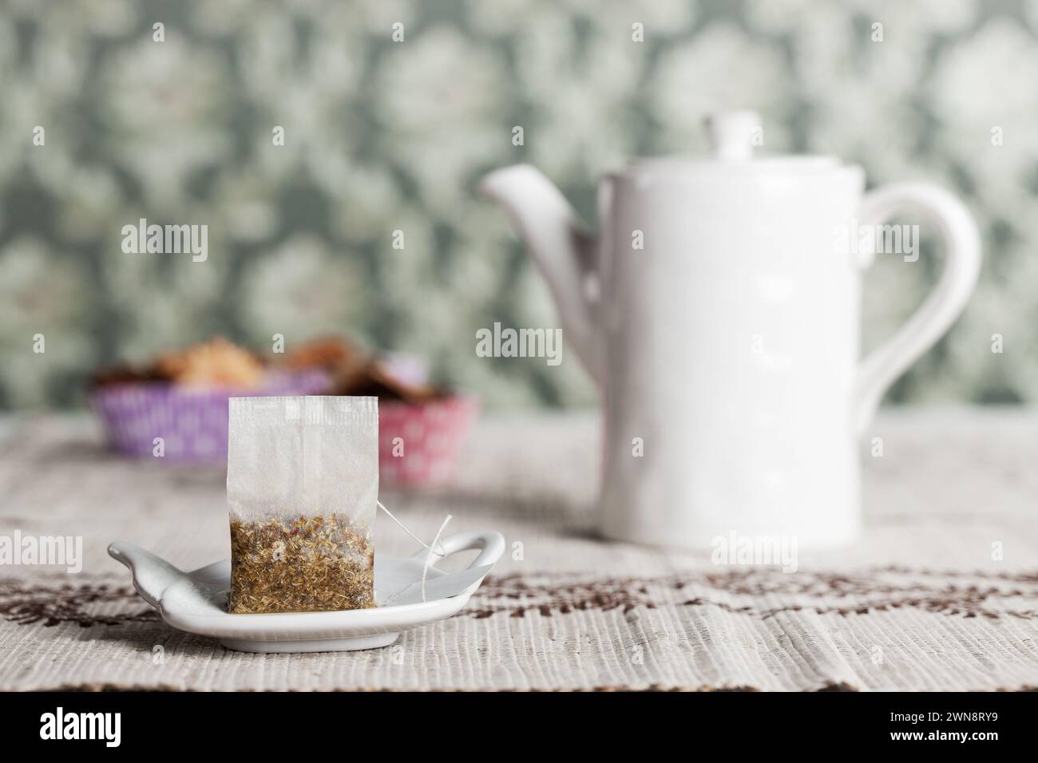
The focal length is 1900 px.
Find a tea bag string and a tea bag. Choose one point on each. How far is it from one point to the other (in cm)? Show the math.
Tea bag string: at (422, 544), depth ≈ 64.6 cm
Tea bag: at (302, 503), depth ≈ 59.5 cm
Gap across the image ≈ 3.9 cm
Depth gap = 64.6 - 59.5 = 5.1 cm
Total distance = sqrt(gap across the image^2 + depth gap^2) = sqrt(3.9^2 + 5.1^2) = 6.4 cm
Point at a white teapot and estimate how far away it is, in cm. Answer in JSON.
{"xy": [734, 331], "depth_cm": 75.3}
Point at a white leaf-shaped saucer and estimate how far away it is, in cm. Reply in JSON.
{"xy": [314, 629], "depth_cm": 58.1}
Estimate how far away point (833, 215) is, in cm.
76.6
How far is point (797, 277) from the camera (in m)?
0.759
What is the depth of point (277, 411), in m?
0.598
